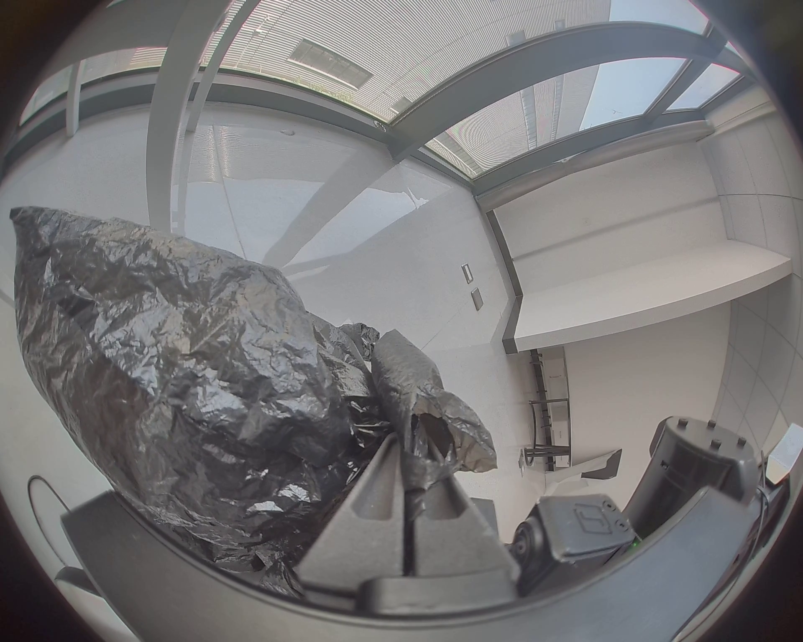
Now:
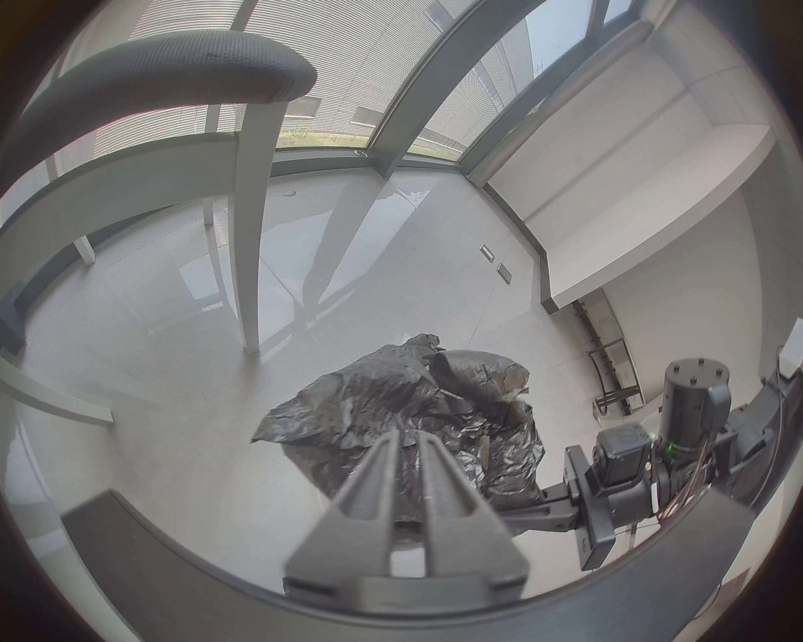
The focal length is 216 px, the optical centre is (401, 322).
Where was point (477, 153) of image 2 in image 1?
[493, 179]
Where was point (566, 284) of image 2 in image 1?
[532, 331]
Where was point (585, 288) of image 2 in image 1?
[549, 340]
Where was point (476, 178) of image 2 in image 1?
[484, 202]
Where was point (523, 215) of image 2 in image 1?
[515, 253]
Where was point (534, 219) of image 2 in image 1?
[523, 260]
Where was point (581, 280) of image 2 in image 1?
[548, 332]
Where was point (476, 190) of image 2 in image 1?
[479, 213]
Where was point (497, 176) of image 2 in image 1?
[504, 208]
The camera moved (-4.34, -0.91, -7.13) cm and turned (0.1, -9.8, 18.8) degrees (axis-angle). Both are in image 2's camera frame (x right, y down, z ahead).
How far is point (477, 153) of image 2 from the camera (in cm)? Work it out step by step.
Same point in image 1: (493, 179)
Lens distortion: too large to triangulate
Estimated depth ~ 169.5 cm
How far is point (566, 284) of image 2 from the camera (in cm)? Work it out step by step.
Same point in image 1: (532, 331)
Lens distortion: too large to triangulate
Estimated depth ~ 132.0 cm
